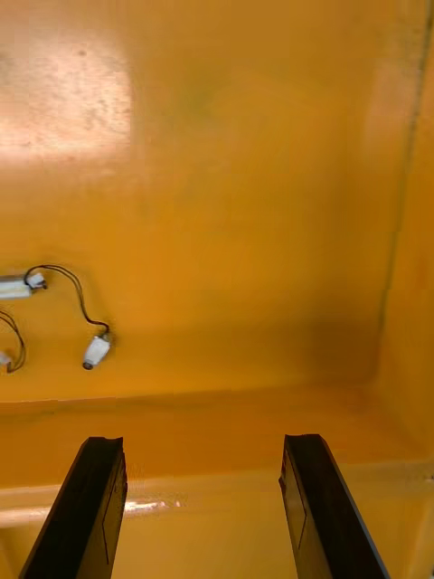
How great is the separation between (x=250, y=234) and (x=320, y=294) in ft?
0.204

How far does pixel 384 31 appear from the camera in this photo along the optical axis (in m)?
0.182

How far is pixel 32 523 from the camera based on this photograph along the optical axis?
0.656 feet

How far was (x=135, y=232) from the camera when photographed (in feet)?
0.696

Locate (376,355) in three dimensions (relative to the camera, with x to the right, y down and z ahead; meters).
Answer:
(0.118, 0.053, 0.249)

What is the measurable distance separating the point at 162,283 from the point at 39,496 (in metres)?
0.137

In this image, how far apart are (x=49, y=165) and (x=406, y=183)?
0.674 ft

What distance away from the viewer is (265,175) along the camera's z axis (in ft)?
0.671

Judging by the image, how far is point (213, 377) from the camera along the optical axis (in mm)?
250

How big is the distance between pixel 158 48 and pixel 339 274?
0.166 metres

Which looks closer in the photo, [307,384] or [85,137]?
[85,137]

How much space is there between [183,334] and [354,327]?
0.382ft

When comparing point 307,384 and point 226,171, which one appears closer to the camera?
point 226,171

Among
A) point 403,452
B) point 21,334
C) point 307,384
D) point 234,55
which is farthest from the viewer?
point 307,384

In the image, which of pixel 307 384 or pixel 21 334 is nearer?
pixel 21 334

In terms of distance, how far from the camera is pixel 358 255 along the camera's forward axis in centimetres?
22.4

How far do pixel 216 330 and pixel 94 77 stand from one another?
16.3 centimetres

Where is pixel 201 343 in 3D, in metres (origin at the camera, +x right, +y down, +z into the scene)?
(-0.005, 0.042, 0.240)

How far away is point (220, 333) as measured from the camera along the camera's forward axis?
0.782ft

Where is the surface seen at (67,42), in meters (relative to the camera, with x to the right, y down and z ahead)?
(-0.071, -0.120, 0.177)

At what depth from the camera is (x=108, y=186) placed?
0.202 metres

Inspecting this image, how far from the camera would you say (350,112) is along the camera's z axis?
0.639ft

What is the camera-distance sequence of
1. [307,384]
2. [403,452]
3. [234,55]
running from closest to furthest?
[234,55] < [403,452] < [307,384]
